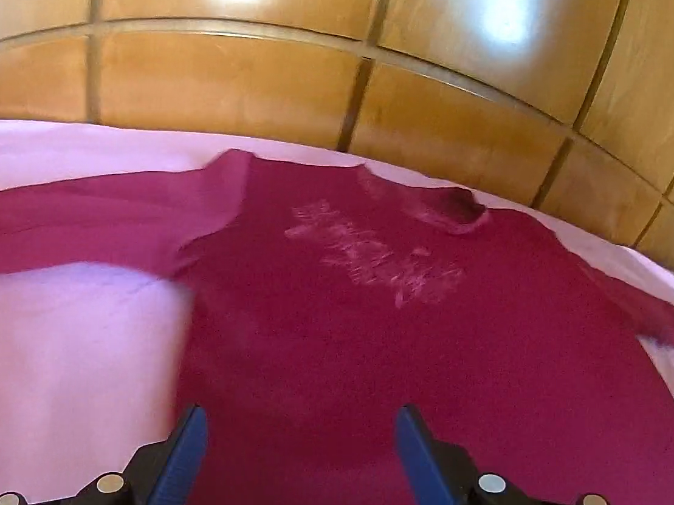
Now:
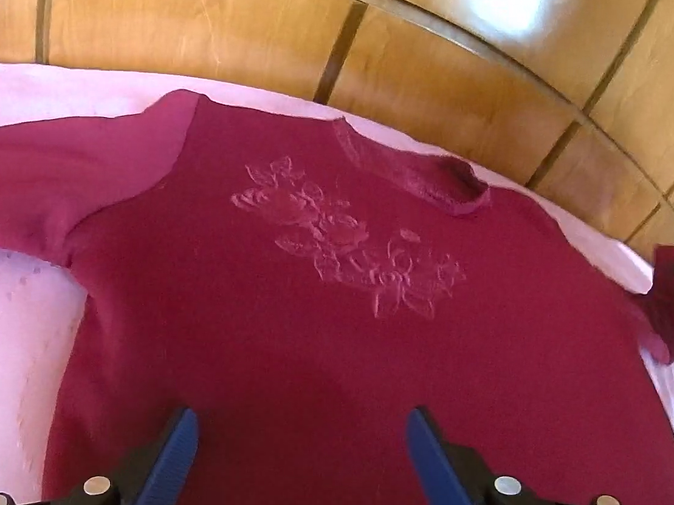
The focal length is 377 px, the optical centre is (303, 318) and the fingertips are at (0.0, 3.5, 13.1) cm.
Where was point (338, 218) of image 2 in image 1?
[366, 242]
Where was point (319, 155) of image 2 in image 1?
[347, 196]
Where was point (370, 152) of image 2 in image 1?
[388, 191]
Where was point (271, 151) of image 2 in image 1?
[310, 195]
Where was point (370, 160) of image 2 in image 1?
[388, 197]
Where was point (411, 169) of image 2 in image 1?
[421, 201]
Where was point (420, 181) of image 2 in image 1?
[429, 210]
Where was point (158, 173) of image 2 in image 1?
[228, 215]
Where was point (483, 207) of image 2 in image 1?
[483, 226]
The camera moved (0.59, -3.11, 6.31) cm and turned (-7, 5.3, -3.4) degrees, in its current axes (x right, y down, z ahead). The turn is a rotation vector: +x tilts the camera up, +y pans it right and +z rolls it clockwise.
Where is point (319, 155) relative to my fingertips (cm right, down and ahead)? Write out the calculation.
Same point in image 1: (347, 196)
Lens distortion: small
Corrected for the turn = (347, 196) rotated by (7, -5.3, 3.4) degrees = (322, 146)
Shift in y = 146 - 155 = -9 px, too small to triangulate
Estimated depth ~ 24.8 cm
Right of the camera ~ 1.1 cm
Down from the camera ~ -11.5 cm
From the fingertips = (right, down, depth) - fingertips = (1.1, -11.5, 24.8) - (0.0, 3.5, 13.1) = (1.1, -15.0, 11.7) cm
Between the fingers? no
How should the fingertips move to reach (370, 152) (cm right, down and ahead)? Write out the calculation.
Same point in image 1: (388, 191)
Lens distortion: too large to triangulate
Estimated depth ~ 28.7 cm
Right of the camera ~ 5.6 cm
Down from the camera ~ -13.7 cm
From the fingertips = (right, down, depth) - fingertips = (5.6, -13.7, 28.7) - (0.0, 3.5, 13.1) = (5.6, -17.2, 15.6) cm
Between the fingers? no
